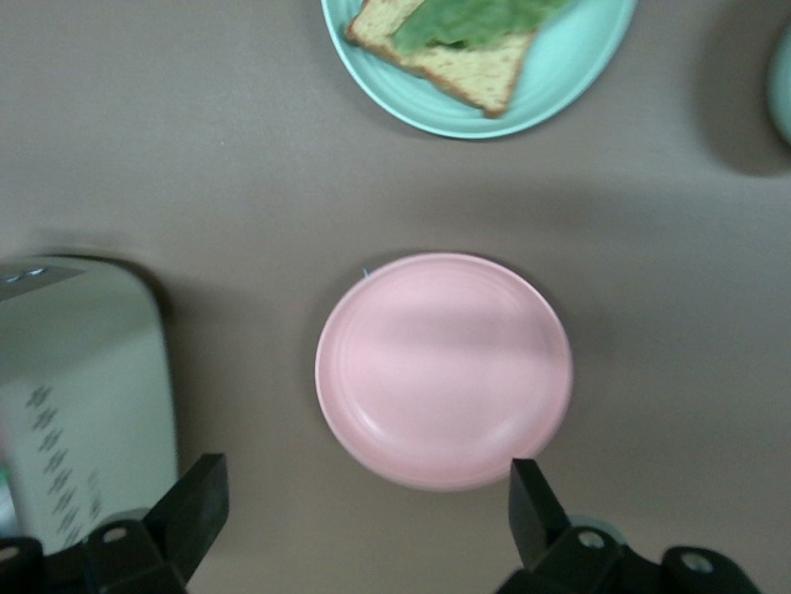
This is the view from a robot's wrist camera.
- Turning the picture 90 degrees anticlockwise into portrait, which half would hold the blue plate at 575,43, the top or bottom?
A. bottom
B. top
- B
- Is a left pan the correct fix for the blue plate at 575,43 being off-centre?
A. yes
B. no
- B
